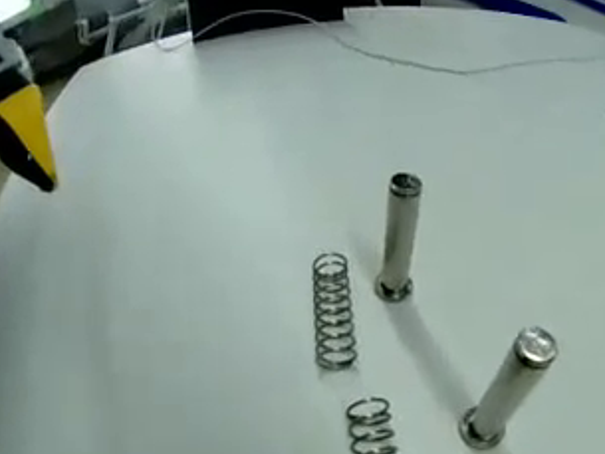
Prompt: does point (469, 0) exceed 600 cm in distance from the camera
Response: No.

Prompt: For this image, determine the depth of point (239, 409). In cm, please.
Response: 14.4 cm.

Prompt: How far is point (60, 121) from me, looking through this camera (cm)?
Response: 41.5 cm.

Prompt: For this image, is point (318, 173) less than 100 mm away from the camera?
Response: No.

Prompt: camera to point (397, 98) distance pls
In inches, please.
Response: 13.6 in.

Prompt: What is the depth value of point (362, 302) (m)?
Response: 0.177 m.

